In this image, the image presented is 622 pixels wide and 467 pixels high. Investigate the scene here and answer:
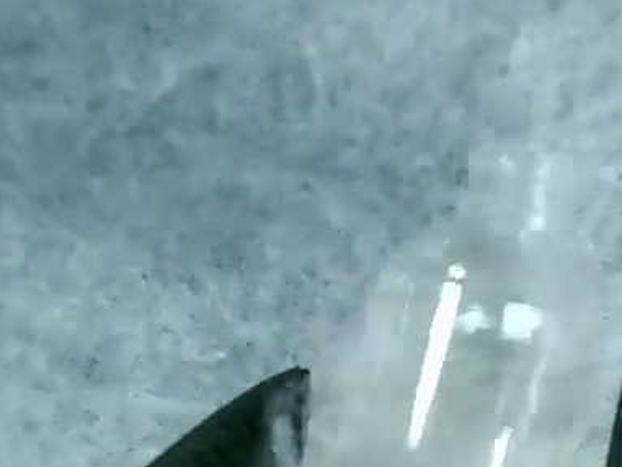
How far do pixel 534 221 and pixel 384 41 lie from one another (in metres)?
0.044

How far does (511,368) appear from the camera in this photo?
0.487 ft

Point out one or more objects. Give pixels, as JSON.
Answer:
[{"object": "clear bottle", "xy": [444, 355]}]

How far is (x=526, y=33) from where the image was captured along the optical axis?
0.427 feet

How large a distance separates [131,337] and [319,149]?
0.177 feet

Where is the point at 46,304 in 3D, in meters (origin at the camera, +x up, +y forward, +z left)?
(-0.014, 0.151, 0.052)

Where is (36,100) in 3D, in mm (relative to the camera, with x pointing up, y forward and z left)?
(24, 139, 49)

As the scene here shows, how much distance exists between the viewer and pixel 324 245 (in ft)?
0.471

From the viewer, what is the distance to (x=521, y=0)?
12.9cm

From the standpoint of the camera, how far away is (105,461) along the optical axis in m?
0.161

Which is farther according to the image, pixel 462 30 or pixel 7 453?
pixel 7 453

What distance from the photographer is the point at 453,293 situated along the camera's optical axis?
14.5 cm

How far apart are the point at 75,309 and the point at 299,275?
0.045m

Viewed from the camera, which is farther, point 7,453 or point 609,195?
point 7,453

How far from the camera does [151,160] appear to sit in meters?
0.141

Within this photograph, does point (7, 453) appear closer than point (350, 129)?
No

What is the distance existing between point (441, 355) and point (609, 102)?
59mm

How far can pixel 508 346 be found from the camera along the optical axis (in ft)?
0.483
